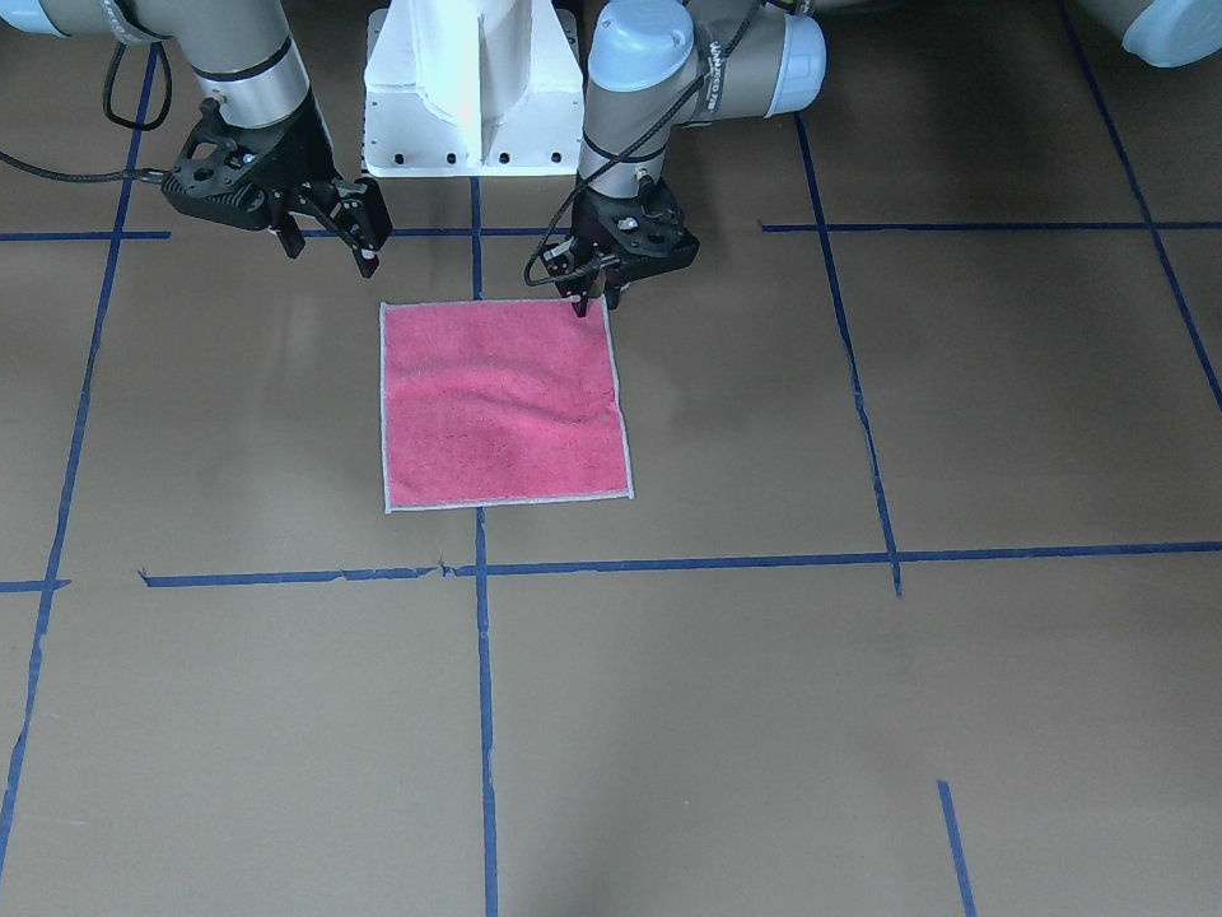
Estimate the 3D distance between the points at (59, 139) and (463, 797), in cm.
86.9
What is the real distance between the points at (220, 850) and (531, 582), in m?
0.345
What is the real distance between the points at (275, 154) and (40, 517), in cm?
44.0
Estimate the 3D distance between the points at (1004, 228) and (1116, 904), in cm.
71.1
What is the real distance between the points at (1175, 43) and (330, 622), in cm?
88.9
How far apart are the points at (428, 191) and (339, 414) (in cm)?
30.1
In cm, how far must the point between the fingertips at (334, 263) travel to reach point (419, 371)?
14.9
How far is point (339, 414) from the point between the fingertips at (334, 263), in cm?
15.6
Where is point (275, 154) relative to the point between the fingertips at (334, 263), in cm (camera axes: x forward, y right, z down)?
-16.5, -0.4, -4.2
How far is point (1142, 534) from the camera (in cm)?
88.1
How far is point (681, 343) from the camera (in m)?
0.952
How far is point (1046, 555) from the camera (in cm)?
86.5
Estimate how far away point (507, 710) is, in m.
0.782
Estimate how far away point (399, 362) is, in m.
0.920
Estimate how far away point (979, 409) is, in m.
0.928
